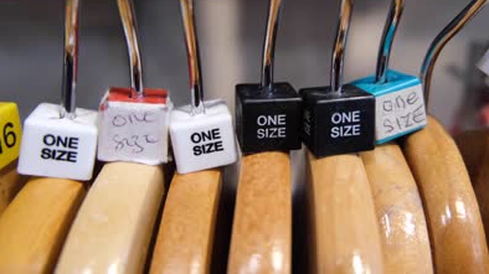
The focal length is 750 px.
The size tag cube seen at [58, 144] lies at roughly six inches from the camera.
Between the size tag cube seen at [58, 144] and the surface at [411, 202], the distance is three inches.
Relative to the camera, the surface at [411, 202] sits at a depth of six inches.
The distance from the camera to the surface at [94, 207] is six inches.
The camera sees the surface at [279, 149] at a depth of six inches.
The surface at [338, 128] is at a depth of six inches.
